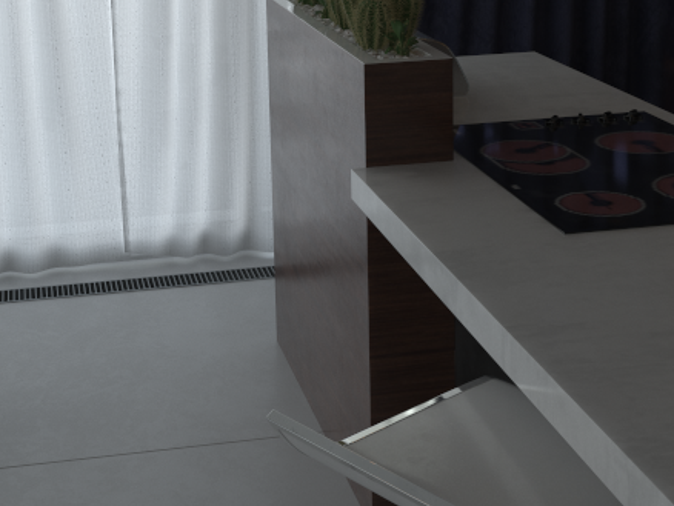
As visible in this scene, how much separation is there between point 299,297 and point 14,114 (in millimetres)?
1290

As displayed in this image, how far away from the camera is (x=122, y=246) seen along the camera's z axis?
173 inches

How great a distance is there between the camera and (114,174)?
14.2 feet

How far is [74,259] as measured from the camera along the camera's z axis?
4.37 m

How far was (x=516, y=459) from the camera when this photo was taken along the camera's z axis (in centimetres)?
177

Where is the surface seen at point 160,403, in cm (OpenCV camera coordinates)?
(-44, 37, 345)

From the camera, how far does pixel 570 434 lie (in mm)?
1657

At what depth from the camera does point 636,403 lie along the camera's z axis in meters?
1.63

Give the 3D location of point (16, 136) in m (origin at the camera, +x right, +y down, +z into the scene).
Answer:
(-1.00, -0.36, 4.20)

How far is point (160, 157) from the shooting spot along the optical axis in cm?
431

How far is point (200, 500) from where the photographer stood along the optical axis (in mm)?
2994

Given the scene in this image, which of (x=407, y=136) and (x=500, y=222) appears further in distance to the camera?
(x=407, y=136)

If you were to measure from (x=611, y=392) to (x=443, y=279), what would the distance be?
48 centimetres

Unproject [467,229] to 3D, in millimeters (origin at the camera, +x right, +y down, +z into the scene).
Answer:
(212, -40, 2252)

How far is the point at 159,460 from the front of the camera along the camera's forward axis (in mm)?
3165

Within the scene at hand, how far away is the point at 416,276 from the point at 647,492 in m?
1.29

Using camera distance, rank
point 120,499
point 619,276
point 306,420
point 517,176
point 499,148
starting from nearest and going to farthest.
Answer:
point 619,276 < point 517,176 < point 499,148 < point 120,499 < point 306,420

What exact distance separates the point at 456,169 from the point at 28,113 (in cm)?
201

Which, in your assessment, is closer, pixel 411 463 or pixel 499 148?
pixel 411 463

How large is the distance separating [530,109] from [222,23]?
4.83 feet

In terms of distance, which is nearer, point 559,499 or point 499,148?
point 559,499

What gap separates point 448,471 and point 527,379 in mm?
154

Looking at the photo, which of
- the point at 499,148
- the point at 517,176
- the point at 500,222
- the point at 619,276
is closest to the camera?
the point at 619,276
